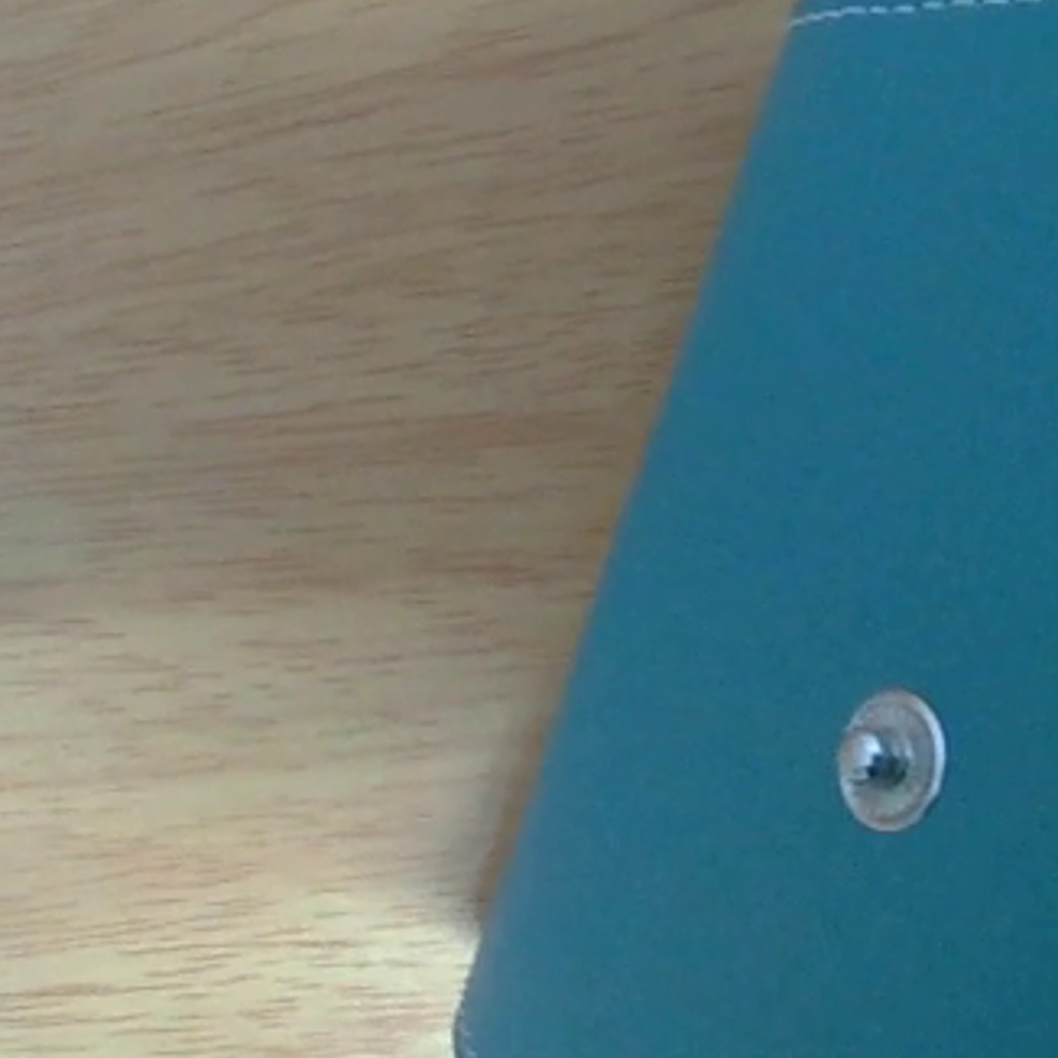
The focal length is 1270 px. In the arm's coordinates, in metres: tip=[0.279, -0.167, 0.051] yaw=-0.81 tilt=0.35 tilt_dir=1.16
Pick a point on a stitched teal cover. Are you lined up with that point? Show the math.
Stitched teal cover: at (1040, 439)
Where the gripper would land: (445, 747)
Error right in the image: about 0.040 m
Error up in the image: about 0.039 m
Image right, in the arm's axes = (cos(yaw), sin(yaw)) = (cos(-0.81), sin(-0.81)) = (0.689, -0.724)
Image up, in the arm's axes = (-sin(yaw), cos(yaw)) = (0.724, 0.689)
Move = error right * image right + error up * image up = 0.040 * (0.689, -0.724) + 0.039 * (0.724, 0.689) = (0.056, -0.002) m
New position = tip + move = (0.279, -0.167) + (0.056, -0.002) = (0.335, -0.169) m
Distance to move = sqrt(0.056^2 + (-0.002)^2) = 0.056 m
Lined up (within 0.02 m)? 0.056 >= 0.02, so no
